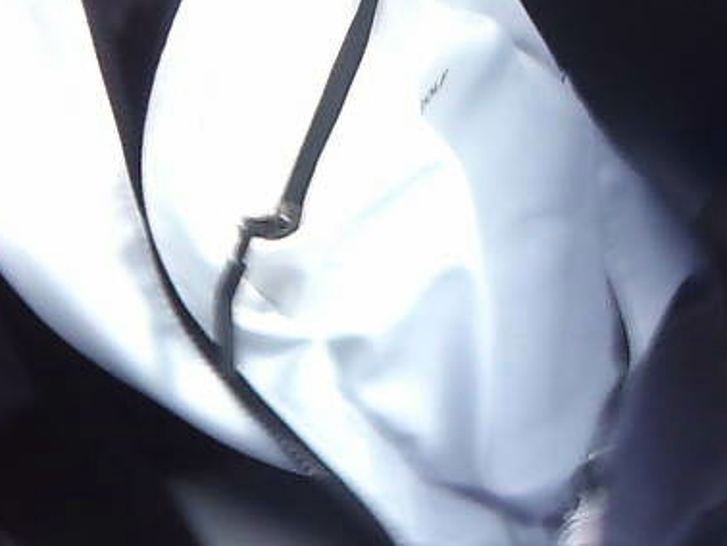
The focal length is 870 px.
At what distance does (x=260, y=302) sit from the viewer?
30.9 cm

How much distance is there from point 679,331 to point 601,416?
0.146 meters

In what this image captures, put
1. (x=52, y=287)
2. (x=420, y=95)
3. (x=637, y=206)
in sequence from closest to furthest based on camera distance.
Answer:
1. (x=52, y=287)
2. (x=420, y=95)
3. (x=637, y=206)

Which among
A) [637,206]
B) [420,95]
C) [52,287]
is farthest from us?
[637,206]

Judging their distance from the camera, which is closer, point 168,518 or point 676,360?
point 168,518

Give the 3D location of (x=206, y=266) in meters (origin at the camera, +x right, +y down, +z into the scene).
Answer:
(-0.053, -0.002, 0.300)

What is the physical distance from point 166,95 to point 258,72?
37mm

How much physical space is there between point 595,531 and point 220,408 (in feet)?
0.596

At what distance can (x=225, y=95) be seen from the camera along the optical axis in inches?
12.68

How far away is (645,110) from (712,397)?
0.822 ft

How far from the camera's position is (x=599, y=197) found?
0.476 meters

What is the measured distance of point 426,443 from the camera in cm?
33.5

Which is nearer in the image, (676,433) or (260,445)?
(260,445)

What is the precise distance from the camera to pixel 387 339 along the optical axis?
337mm

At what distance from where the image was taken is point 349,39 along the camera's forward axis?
0.358m

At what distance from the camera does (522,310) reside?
37.1cm

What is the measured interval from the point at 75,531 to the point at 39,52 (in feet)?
0.613

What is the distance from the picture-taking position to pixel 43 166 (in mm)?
289

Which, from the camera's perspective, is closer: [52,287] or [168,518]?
[52,287]

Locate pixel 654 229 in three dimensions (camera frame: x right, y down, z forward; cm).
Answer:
(16.3, -2.4, 48.2)

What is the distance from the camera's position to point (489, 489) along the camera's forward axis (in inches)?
13.62

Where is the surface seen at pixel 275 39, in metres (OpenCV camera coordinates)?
(-0.032, -0.088, 0.339)

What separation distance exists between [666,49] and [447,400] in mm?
395
